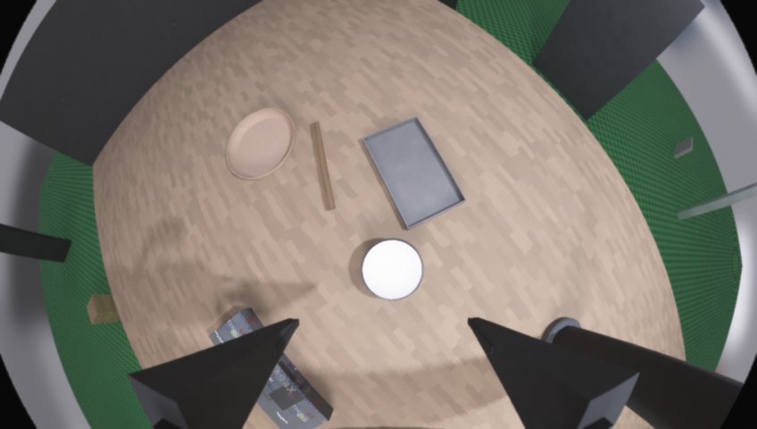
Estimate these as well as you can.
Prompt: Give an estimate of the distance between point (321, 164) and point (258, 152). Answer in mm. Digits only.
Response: 127

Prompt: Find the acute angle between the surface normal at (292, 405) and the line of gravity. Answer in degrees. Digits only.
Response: 0

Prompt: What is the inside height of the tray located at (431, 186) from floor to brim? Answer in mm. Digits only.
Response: 12

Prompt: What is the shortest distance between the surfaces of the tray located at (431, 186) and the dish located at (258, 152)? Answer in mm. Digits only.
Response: 111

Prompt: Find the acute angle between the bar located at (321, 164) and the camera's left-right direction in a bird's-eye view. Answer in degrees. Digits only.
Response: 76

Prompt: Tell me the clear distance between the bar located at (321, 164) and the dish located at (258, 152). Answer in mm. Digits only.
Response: 27

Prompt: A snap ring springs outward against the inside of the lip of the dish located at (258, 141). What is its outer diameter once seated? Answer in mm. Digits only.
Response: 135

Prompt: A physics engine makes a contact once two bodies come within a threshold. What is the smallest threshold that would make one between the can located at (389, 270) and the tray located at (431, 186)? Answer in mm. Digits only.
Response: 18

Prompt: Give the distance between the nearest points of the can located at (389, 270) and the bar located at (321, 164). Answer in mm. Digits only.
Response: 81

